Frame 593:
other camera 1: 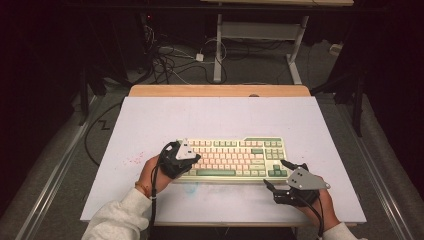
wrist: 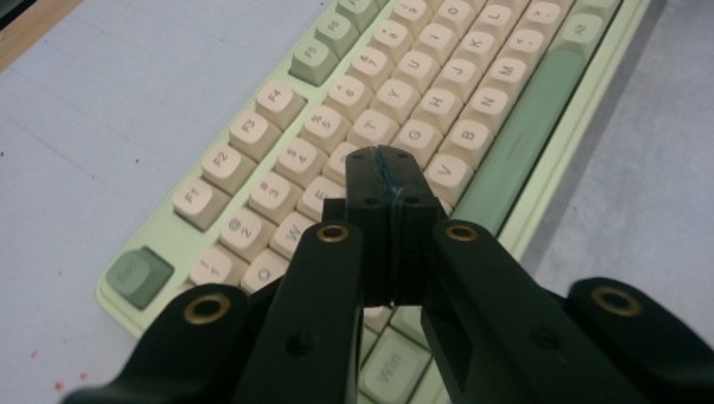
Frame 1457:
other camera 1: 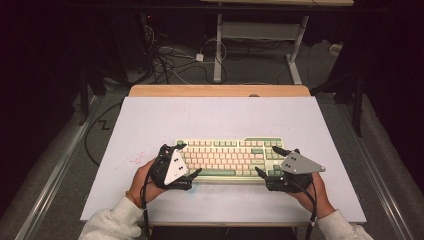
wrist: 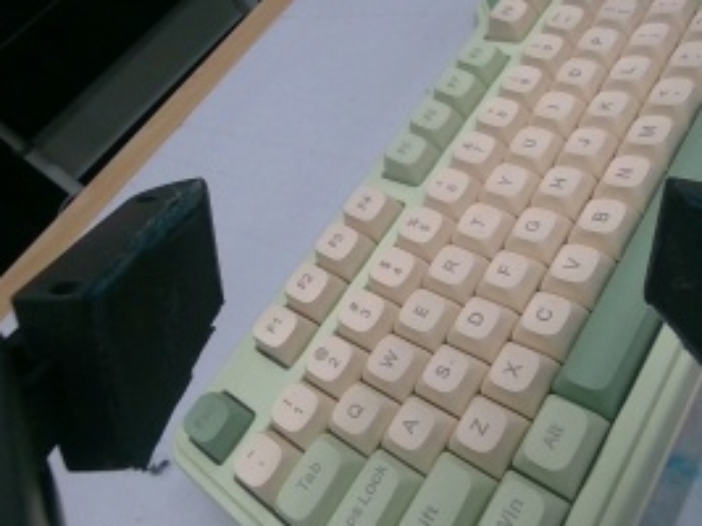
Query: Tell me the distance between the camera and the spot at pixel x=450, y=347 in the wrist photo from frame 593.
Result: 3 inches.
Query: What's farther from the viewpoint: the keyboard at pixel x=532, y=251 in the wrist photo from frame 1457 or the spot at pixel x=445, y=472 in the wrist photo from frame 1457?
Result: The keyboard at pixel x=532, y=251 in the wrist photo from frame 1457.
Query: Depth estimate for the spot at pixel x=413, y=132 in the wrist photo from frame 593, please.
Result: 6 inches.
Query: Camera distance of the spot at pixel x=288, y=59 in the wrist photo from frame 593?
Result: 7 inches.
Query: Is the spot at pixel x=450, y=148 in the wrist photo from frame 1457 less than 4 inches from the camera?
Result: No.
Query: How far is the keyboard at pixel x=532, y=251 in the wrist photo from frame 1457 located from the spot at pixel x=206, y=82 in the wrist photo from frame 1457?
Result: 14 inches.
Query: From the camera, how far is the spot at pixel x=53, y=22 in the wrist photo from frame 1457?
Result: 58 inches.
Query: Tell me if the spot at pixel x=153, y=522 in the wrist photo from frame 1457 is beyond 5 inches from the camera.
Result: Yes.
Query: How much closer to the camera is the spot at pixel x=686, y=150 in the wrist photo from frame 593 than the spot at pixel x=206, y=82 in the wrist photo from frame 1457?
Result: 12 inches.
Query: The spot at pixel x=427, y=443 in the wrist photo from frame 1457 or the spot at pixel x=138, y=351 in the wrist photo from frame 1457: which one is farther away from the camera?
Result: The spot at pixel x=427, y=443 in the wrist photo from frame 1457.
